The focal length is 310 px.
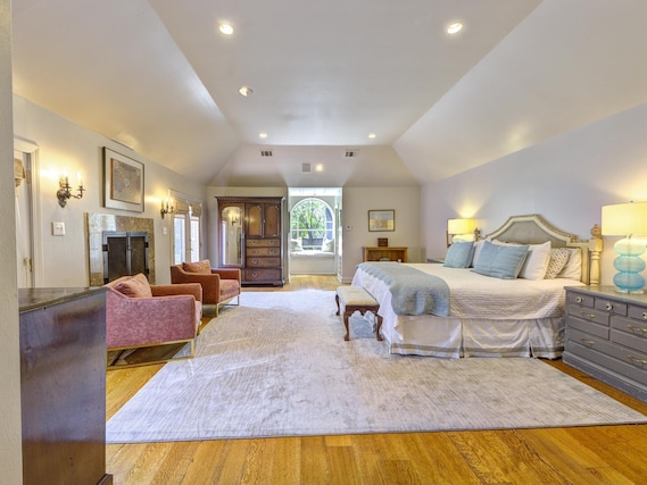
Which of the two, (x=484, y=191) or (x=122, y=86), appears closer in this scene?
(x=122, y=86)

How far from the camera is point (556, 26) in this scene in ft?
8.21

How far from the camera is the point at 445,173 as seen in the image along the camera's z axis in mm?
6123

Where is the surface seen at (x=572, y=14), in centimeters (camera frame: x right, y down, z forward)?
(188, -173, 236)

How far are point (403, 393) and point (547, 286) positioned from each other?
1.96 meters

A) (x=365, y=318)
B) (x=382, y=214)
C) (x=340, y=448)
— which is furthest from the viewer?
(x=382, y=214)

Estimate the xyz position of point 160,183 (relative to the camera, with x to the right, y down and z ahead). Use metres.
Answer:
(-2.60, -0.94, 4.85)

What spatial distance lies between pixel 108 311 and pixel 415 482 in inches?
108

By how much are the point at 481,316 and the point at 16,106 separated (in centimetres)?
439

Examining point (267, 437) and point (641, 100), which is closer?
point (267, 437)

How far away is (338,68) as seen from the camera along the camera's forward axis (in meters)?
3.21

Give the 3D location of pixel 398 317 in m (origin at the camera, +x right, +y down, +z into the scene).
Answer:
(0.75, 0.75, 3.08)

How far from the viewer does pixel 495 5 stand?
2366 mm

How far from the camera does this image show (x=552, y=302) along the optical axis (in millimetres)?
3095

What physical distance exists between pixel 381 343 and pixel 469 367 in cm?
89

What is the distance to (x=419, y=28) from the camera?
2604mm

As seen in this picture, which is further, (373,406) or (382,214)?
(382,214)

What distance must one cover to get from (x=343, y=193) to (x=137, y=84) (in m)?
5.14

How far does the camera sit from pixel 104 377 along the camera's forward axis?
1.44 metres

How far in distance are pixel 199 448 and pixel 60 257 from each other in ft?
7.42

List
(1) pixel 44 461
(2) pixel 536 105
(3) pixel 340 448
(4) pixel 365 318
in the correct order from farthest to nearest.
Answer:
(4) pixel 365 318, (2) pixel 536 105, (3) pixel 340 448, (1) pixel 44 461

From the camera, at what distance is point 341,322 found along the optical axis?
4197 mm

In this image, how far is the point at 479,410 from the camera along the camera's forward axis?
2.18 m
